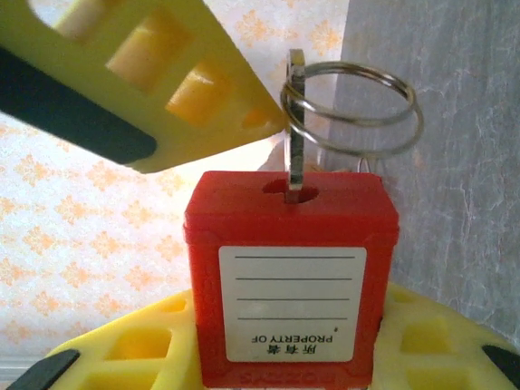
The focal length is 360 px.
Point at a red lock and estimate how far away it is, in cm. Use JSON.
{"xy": [291, 277], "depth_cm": 6.4}
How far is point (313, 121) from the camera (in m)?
0.65
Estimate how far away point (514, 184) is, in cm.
20.5
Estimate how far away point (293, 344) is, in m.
0.07
